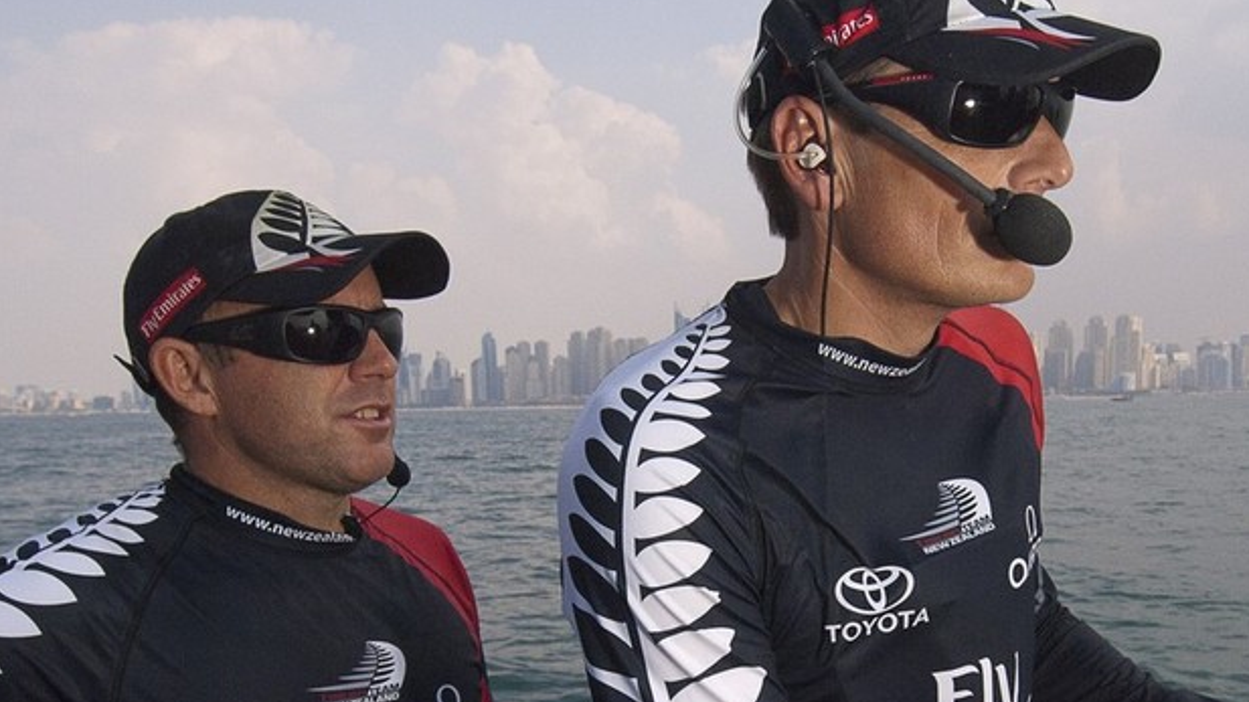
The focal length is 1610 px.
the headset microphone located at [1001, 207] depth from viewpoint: 44.3 in.
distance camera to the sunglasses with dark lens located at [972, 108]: 43.8 in.
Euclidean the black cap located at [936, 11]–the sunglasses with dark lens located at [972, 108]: 2.7 in.
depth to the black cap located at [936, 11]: 43.4 in.
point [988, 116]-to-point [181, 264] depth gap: 17.9 in.
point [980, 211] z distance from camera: 45.0 in.
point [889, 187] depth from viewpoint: 45.0 in.
